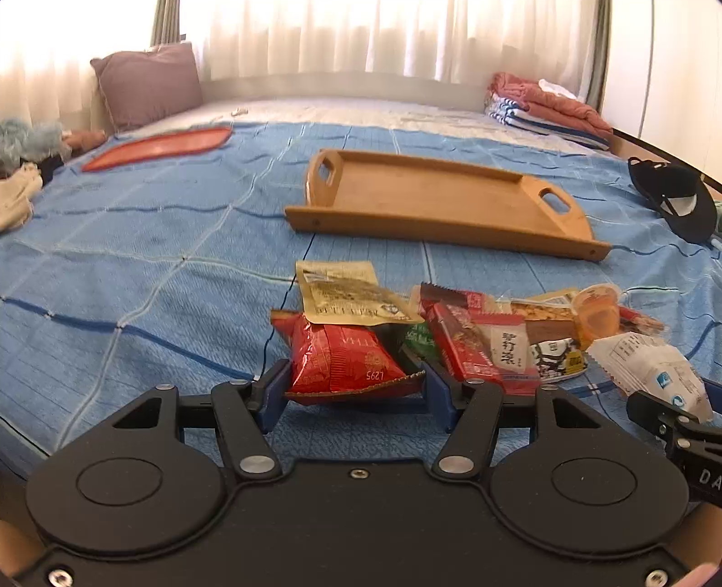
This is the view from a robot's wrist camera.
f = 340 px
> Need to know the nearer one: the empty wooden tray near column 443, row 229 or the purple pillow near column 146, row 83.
the empty wooden tray
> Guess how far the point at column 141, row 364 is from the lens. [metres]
about 0.171 metres
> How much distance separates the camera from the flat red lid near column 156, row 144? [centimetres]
about 66.6 centimetres
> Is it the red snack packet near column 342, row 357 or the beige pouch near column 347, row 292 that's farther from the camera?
the beige pouch
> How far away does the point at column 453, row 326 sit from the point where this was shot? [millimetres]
about 191 millimetres
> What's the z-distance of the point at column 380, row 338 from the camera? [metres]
about 0.169 metres
